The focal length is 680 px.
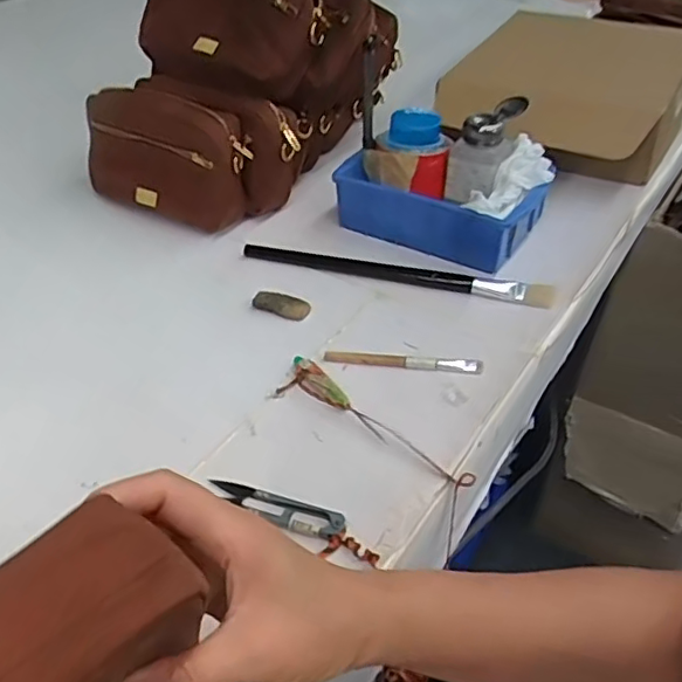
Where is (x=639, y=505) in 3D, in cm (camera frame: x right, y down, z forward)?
(47.6, 26.3, 109.1)

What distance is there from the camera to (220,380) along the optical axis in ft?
1.862

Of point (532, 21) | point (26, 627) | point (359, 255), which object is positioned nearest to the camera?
point (26, 627)

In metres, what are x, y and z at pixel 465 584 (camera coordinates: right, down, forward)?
(0.063, 0.123, 0.346)

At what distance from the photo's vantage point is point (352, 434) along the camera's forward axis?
50.9cm

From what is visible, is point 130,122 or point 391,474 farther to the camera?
point 130,122

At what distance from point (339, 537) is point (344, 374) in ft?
0.517

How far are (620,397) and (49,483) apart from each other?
0.807m

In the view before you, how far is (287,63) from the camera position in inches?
27.52

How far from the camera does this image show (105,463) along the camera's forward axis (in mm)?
496

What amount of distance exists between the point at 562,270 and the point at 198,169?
0.488 metres

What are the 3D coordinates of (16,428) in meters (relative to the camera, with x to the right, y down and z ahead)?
(-0.252, 0.068, 0.532)

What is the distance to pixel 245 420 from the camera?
0.535 m

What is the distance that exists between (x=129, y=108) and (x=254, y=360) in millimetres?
329

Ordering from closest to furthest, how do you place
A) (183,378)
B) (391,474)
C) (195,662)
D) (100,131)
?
(195,662) < (391,474) < (183,378) < (100,131)

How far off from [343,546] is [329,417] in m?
0.112

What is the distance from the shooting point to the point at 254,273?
26.79 inches

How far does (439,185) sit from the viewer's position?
27.83 inches

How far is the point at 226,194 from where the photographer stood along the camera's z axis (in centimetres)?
72.1

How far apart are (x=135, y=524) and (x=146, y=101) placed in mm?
585

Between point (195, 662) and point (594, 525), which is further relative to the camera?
point (594, 525)

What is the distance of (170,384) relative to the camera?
22.21 inches

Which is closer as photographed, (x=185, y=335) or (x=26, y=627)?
(x=26, y=627)
